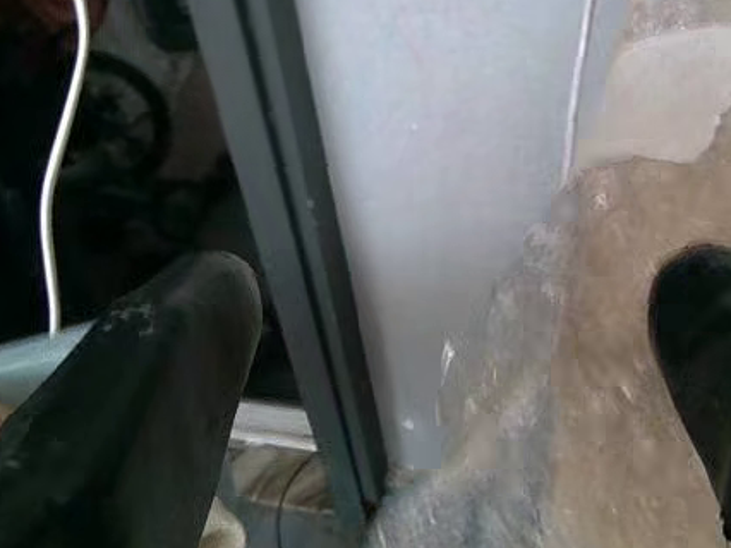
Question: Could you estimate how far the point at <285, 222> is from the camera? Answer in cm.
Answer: 69.9

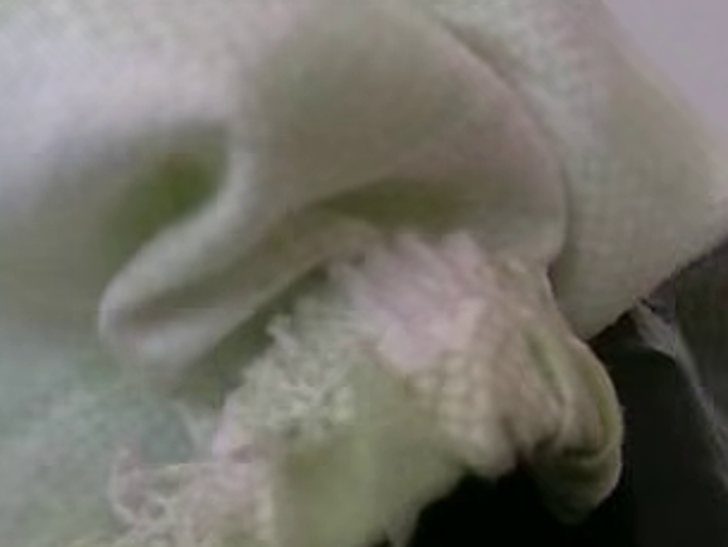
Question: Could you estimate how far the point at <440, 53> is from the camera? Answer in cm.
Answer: 6.1

